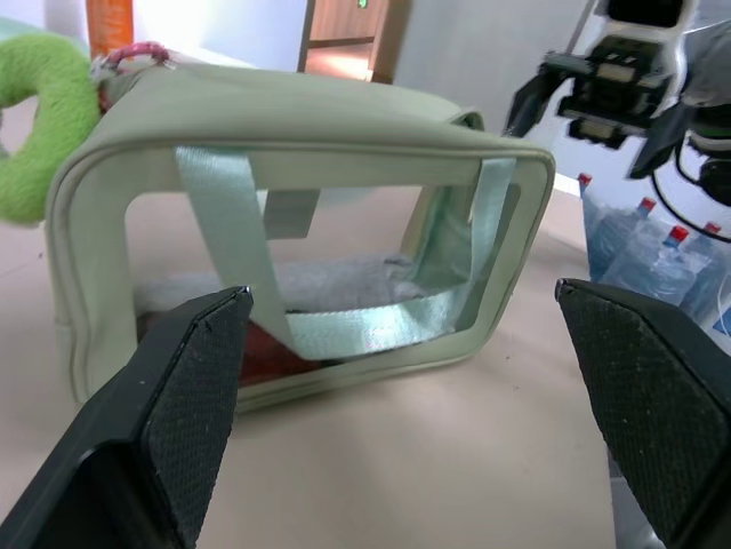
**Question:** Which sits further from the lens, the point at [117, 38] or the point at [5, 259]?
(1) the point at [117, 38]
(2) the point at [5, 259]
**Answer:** (1)

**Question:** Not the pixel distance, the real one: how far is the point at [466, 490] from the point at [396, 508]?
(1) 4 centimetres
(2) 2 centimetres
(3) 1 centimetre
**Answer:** (1)

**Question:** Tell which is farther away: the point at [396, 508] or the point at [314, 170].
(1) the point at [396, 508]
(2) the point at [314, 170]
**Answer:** (1)

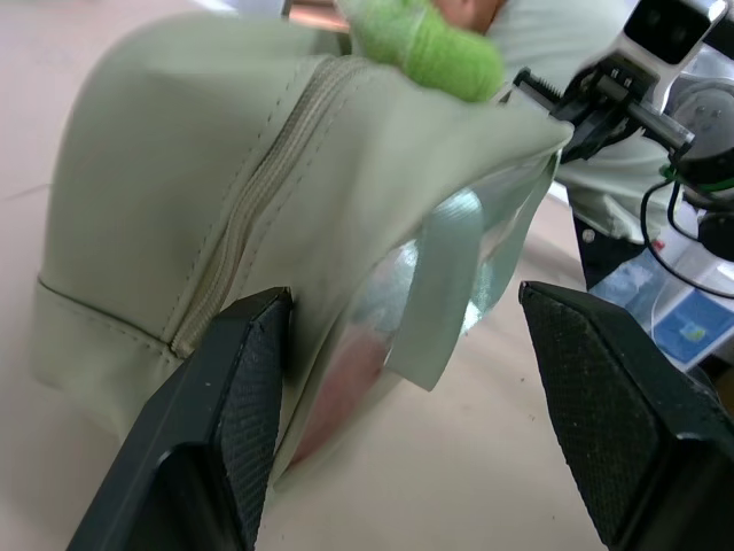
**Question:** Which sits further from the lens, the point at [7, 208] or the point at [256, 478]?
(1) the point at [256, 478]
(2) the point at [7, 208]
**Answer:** (2)

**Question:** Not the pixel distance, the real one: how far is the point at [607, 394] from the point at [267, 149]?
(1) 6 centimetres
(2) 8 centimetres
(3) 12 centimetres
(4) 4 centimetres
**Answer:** (2)

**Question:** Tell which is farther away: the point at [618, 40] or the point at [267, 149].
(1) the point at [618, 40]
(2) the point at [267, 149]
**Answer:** (1)

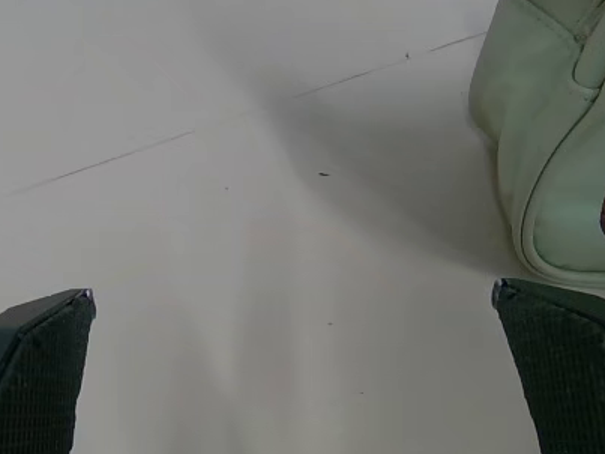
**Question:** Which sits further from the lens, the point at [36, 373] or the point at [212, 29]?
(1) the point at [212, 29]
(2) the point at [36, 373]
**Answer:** (1)

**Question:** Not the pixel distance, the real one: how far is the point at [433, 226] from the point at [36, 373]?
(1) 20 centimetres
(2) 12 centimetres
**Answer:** (1)

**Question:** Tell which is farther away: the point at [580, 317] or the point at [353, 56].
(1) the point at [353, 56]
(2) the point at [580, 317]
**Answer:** (1)

